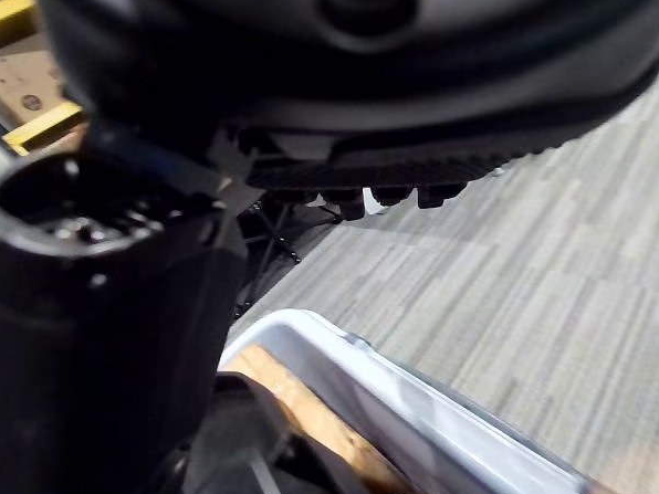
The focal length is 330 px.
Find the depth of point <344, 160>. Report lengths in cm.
6.4

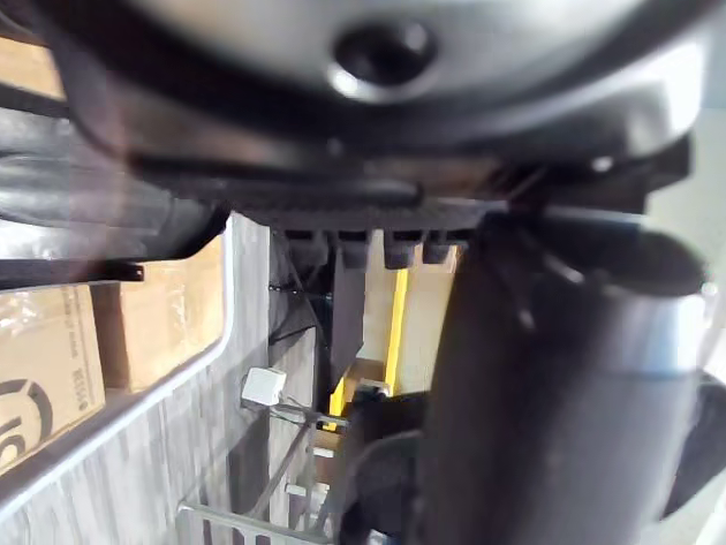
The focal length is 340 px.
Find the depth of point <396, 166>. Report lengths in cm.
4.9

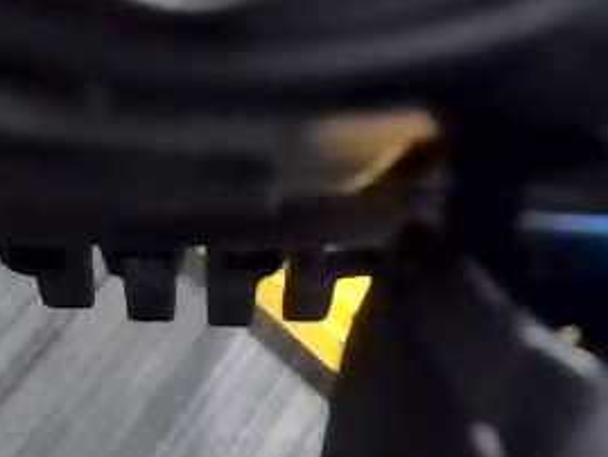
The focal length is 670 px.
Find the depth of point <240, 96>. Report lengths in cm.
5.3

